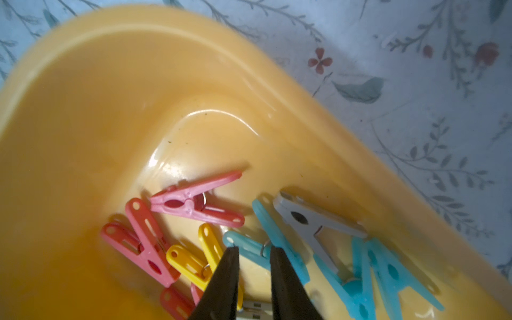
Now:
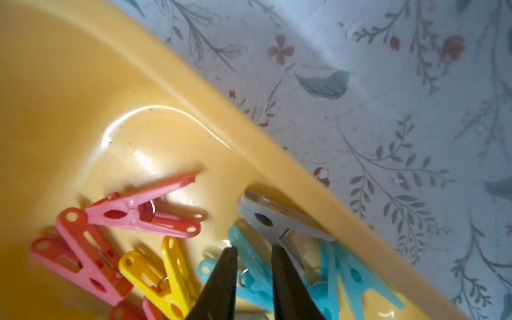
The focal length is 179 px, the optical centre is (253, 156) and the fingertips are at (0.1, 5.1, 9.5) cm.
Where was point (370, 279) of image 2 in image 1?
[407, 276]
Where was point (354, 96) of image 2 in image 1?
[388, 100]
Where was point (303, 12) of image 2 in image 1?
[341, 28]
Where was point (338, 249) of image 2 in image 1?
[373, 245]
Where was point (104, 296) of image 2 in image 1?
[159, 277]
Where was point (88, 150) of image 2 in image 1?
[152, 149]
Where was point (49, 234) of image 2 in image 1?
[114, 221]
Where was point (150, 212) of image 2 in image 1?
[201, 204]
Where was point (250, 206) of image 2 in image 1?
[286, 204]
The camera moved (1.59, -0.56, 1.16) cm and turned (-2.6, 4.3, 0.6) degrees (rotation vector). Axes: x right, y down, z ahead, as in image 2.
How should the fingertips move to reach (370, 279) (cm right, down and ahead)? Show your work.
Same point in image 1: (407, 276)
Lens distortion: small
Corrected for the turn = (407, 276) rotated by (2.6, -4.3, -0.6) degrees = (382, 257)
Shift in y = 257 - 279 = -22 px
Pixels from centre = 257 - 156 = 101 px
Depth = (focal length * move down - pixels from centre * move ahead) / shift = (179 * (-0.56) - 101 * 1.16) / (-22) = (-100.24 - 117.16) / (-22) = -217.4 / (-22) = 9.9 cm
Right of the camera: about 6.5 cm
Down from the camera: about 6.3 cm
From the fingertips = (right, down, depth) - fingertips = (6.5, 6.3, 9.9) - (0.1, 5.1, 9.5) = (6.4, 1.2, 0.4) cm
Between the fingers? no
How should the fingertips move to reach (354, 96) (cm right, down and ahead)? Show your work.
Same point in image 1: (388, 100)
Lens distortion: small
Corrected for the turn = (388, 100) rotated by (2.6, -4.3, -0.6) degrees = (369, 93)
Shift in x = 369 - 354 = 15 px
Pixels from centre = 369 - 253 = 116 px
Depth = (focal length * move right - pixels from centre * move ahead) / shift = (179 * 1.59 - 116 * 1.16) / 15 = (284.61 - 134.56) / 15 = 150.05 / 15 = 10.0 cm
Right of the camera: about 5.6 cm
Down from the camera: about -3.1 cm
From the fingertips = (right, down, depth) - fingertips = (5.6, -3.1, 10.0) - (0.1, 5.1, 9.5) = (5.5, -8.2, 0.5) cm
Between the fingers? no
